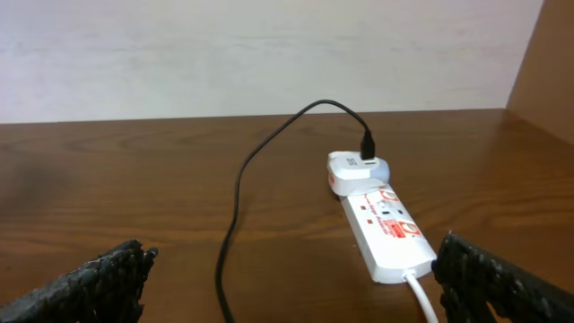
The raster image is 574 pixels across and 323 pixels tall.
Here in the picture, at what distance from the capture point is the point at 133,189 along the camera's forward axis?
0.405m

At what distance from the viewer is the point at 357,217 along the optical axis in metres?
0.321

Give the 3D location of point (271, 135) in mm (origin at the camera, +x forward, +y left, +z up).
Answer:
(547, 24, 47)

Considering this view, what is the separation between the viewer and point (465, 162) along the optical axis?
458 millimetres

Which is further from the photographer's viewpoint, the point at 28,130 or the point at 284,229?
the point at 28,130

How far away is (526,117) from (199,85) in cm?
67.8

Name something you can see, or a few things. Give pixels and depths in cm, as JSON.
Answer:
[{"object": "plain pale wall", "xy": [268, 54], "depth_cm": 56.0}]

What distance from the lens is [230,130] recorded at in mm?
563

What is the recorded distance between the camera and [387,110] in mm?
643

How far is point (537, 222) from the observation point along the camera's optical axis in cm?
34.4

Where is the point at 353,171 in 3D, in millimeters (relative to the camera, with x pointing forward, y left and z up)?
(340, -81, -14)

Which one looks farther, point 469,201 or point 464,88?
point 464,88

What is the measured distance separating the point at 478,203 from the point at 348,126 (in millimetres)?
263

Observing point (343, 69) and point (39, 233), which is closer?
point (39, 233)

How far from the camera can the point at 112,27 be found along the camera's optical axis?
0.513 metres

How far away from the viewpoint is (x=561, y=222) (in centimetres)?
34.4

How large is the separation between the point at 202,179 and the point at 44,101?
16.21 inches

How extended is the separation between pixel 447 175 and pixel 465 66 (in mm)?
312
